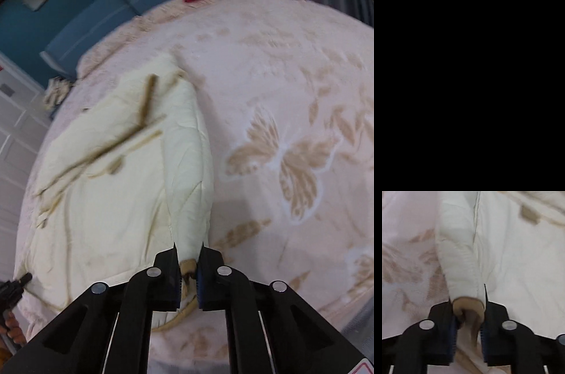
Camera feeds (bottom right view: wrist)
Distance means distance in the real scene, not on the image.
> If I drew a straight line from pixel (x=487, y=218) to pixel (x=428, y=304), how long would it be? A rough figure will do.
about 11 cm
> Which object has the greater depth, pixel (x=487, y=218) or pixel (x=501, y=334)?
pixel (x=487, y=218)
> Which one is deeper in the image, pixel (x=428, y=304) or pixel (x=515, y=333)?
pixel (x=428, y=304)
